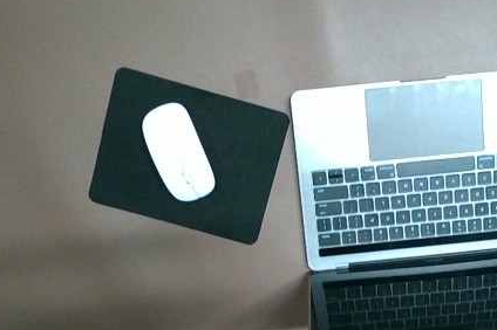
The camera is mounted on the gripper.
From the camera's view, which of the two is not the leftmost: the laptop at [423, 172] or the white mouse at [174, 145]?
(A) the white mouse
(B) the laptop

B

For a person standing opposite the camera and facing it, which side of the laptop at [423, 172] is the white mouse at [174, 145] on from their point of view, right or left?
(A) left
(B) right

B

